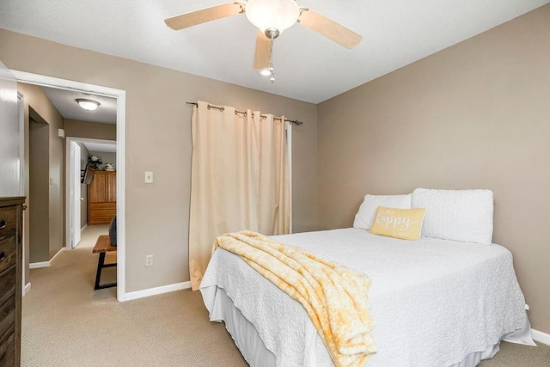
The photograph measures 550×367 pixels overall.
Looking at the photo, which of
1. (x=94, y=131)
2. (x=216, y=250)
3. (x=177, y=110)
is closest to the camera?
(x=216, y=250)

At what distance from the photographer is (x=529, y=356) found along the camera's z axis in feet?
5.75

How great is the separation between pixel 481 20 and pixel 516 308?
2153 millimetres

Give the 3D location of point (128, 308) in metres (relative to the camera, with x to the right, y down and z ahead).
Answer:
(-1.39, 1.18, 2.47)

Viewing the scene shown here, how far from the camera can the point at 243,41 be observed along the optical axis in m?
2.33

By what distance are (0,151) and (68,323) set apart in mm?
1466

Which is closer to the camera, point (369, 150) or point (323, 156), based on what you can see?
point (369, 150)

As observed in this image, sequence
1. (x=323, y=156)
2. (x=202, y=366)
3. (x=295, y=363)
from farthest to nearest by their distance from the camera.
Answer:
1. (x=323, y=156)
2. (x=202, y=366)
3. (x=295, y=363)

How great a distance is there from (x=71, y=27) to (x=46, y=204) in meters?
2.79

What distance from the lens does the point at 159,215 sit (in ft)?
9.27

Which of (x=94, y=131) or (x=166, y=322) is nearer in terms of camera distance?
(x=166, y=322)

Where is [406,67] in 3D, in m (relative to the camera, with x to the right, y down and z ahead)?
(1.40, -1.23, 2.76)

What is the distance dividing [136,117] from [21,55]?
953 mm

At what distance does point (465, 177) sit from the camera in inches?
90.5

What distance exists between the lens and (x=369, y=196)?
115 inches

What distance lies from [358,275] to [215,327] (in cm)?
143

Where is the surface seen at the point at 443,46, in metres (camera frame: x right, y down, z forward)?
(1.55, -1.26, 2.40)

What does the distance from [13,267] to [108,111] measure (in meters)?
3.54

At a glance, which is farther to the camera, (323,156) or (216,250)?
(323,156)

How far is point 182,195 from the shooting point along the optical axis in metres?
2.96

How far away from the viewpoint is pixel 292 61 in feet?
8.86

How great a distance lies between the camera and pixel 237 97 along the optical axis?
333 centimetres

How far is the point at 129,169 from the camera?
2662mm
